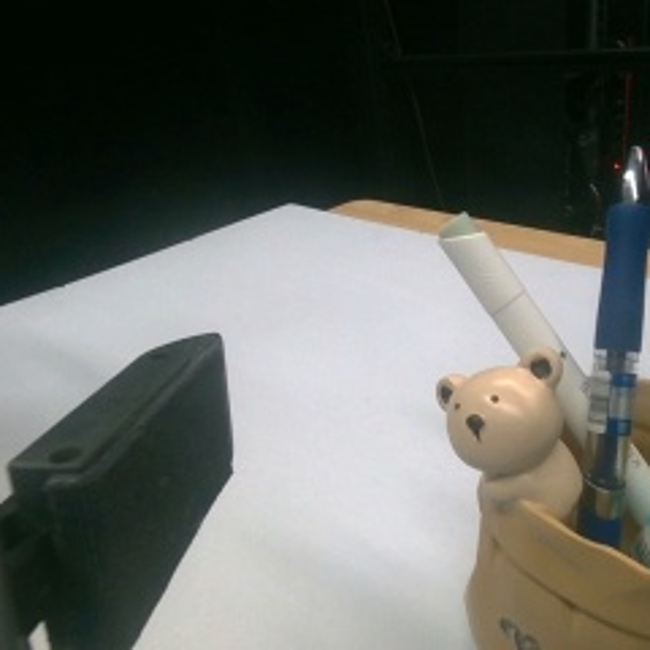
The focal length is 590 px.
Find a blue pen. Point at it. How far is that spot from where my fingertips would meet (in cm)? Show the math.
Where the fingertips would meet: at (456, 359), depth ≈ 11.2 cm
Blue pen: at (629, 215), depth ≈ 15.3 cm
Ahead = object depth - fingertip depth = 15.3 - 11.2 = 4.1 cm
Right of the fingertips ≈ 4.8 cm
Down from the fingertips ≈ -3.5 cm
Distance = sqrt(ahead^2 + right^2 + down^2) = sqrt(4.1^2 + 4.8^2 + (-3.5)^2) = 7.2 cm
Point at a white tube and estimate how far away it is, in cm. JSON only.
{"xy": [467, 245], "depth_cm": 16.1}
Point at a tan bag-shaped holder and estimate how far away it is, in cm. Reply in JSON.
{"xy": [561, 594], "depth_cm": 13.3}
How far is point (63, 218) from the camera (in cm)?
81.6
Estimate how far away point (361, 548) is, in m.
0.23
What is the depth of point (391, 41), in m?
1.37
